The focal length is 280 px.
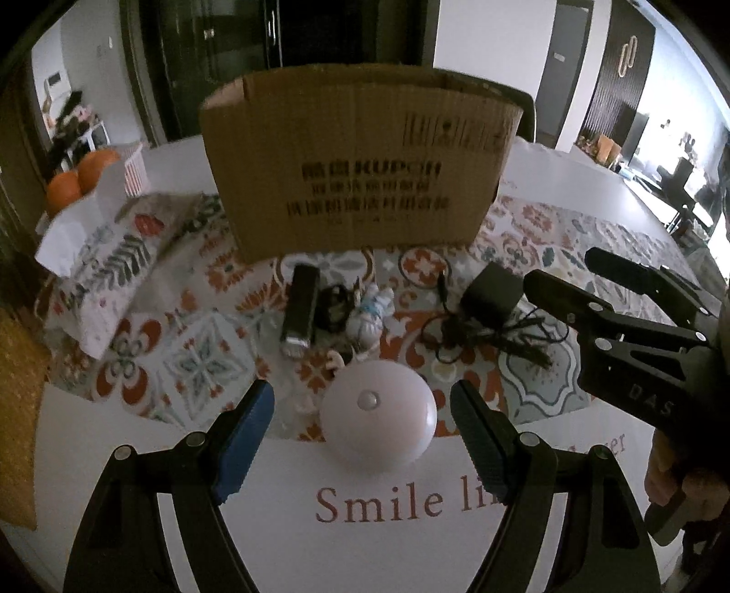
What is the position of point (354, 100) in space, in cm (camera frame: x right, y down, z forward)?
(-0.4, -12.9, 13.7)

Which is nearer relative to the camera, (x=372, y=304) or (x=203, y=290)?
(x=372, y=304)

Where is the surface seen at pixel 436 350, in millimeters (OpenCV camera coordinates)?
(56, 30, 204)

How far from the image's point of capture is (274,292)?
0.23 metres

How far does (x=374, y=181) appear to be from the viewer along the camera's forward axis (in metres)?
0.19

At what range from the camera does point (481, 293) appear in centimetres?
20.2

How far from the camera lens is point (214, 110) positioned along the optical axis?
124 millimetres

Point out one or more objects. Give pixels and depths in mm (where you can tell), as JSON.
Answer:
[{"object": "small white figurine", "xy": [368, 313], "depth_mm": 192}, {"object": "floral tissue pack", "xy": [114, 255]}, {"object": "round pink-white dome", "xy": [377, 419], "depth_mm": 145}, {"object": "woven mat", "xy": [18, 410]}, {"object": "open cardboard box", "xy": [361, 163], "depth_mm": 179}]

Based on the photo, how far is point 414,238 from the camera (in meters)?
0.25

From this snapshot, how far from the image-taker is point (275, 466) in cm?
15.5

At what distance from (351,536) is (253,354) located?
0.479ft

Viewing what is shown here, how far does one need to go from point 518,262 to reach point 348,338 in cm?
19.8

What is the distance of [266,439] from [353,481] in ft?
0.21

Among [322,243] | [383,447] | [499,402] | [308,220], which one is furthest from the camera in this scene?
[322,243]

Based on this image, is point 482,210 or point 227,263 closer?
point 482,210

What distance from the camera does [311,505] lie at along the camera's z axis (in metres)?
0.14

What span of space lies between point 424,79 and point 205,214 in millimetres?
302

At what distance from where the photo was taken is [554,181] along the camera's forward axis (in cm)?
38.8
